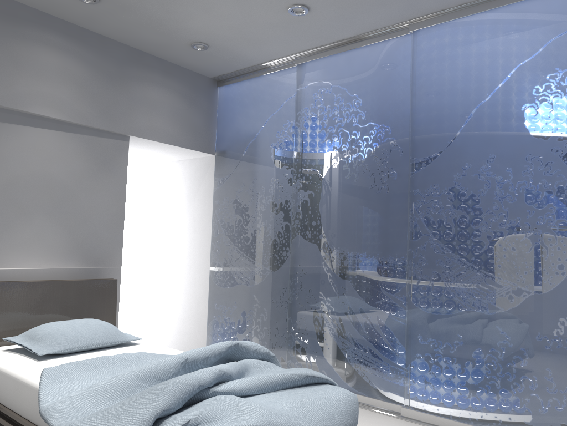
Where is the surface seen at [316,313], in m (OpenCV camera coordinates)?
(0.26, 0.79, 3.86)

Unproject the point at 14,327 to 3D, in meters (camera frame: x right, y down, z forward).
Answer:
(-1.76, 0.75, 3.21)

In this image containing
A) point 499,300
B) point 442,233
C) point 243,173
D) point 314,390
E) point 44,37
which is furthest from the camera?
point 243,173

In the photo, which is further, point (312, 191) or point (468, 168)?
point (312, 191)

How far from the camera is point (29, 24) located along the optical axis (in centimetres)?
348

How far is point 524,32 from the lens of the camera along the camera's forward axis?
300 centimetres

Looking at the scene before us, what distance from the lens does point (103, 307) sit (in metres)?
3.69

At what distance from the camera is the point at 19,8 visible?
3.43m

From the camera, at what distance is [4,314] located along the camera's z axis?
10.4 ft

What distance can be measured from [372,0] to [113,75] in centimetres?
213

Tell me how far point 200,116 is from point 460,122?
2501 millimetres

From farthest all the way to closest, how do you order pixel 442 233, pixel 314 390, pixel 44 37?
1. pixel 44 37
2. pixel 442 233
3. pixel 314 390

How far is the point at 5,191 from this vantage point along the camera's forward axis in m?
3.40

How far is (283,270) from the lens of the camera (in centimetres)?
415

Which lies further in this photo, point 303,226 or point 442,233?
point 303,226

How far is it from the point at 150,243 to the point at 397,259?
3.04 m

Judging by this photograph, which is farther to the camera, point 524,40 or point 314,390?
point 524,40

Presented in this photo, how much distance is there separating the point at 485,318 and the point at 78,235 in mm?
2967

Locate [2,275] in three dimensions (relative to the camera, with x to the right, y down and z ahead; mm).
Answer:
(-1873, 419, 3274)

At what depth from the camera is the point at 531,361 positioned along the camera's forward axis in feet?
9.28

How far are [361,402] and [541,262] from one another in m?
1.60

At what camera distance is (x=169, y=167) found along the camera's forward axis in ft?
17.6

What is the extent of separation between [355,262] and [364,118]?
42.6 inches
